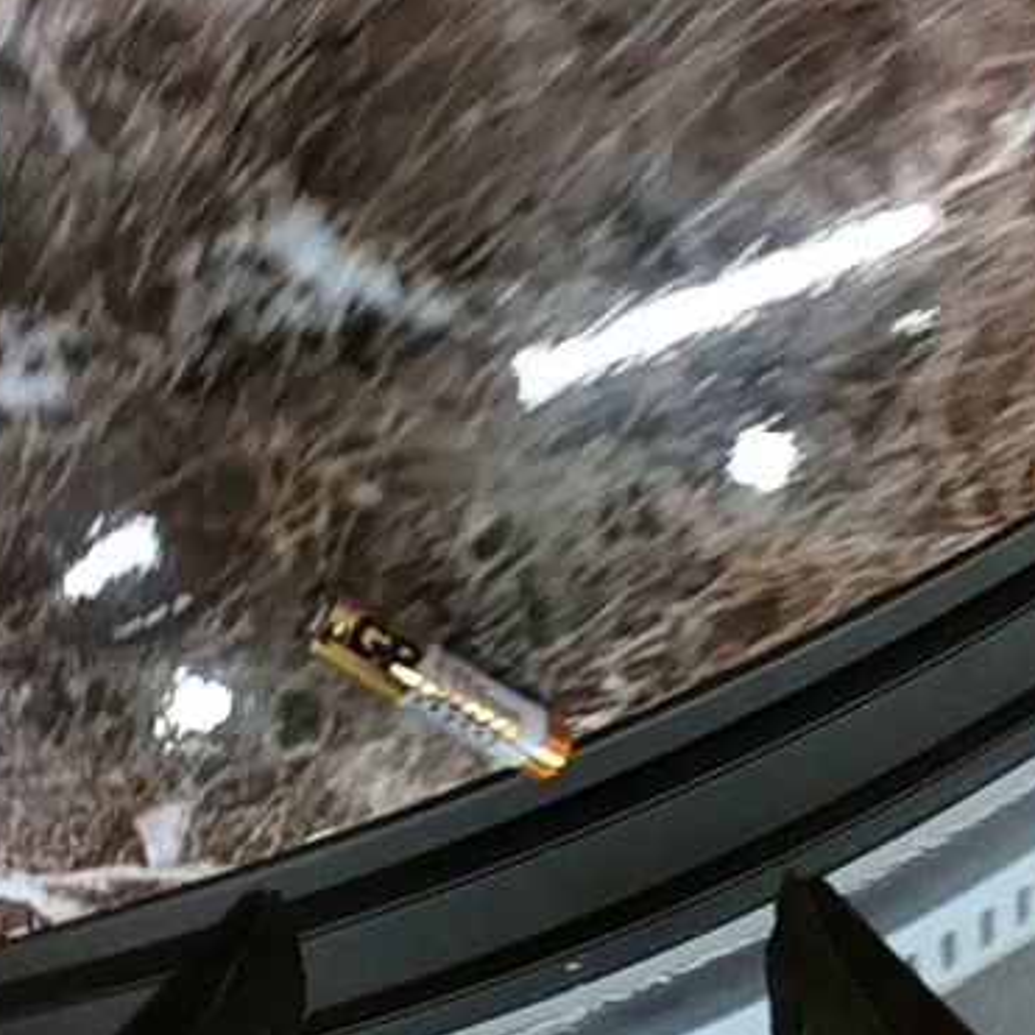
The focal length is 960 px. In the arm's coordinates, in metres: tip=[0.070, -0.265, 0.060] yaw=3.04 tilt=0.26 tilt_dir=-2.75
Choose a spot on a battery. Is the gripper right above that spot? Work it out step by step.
Battery: at (422, 679)
Going straight down, the gripper lands at: (459, 696)
Error right in the picture ≈ -0.005 m
Error up in the picture ≈ 0.003 m
Picture right, in the arm's axes = (cos(yaw), sin(yaw)) = (cos(3.04), sin(3.04)) = (-0.995, 0.101)
Picture up, in the arm's axes = (-sin(yaw), cos(yaw)) = (-0.101, -0.995)
Move = error right × picture right + error up × picture up = -0.005 × (-0.995, 0.101) + 0.003 × (-0.101, -0.995) = (0.005, -0.003) m
New position = tip + move = (0.070, -0.265) + (0.005, -0.003) = (0.075, -0.268) m
Length of the move = √(0.005² + (-0.003)²) = 0.006 m
Lined up (within 0.02 m)? 0.006 < 0.02, so yes
